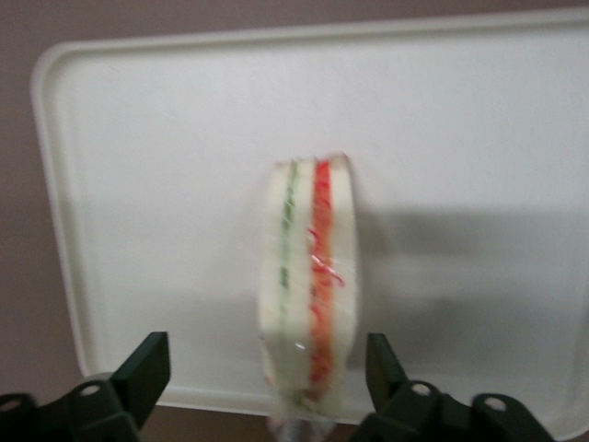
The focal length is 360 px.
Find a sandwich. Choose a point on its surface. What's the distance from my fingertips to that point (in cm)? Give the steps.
Where the fingertips would meet: pixel (270, 340), depth: about 16.3 cm
Sandwich: pixel (311, 295), depth: about 17.5 cm
Ahead = object depth - fingertip depth = 17.5 - 16.3 = 1.2 cm
Right of the fingertips: about 1.9 cm
Down from the fingertips: about -1.8 cm
Straight-line distance = sqrt(ahead^2 + right^2 + down^2) = sqrt(1.2^2 + 1.9^2 + (-1.8)^2) = 2.9 cm
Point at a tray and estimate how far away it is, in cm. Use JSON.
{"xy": [460, 138], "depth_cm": 21.6}
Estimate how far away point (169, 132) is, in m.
0.242
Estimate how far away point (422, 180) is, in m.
0.225
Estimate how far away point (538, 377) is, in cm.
24.3
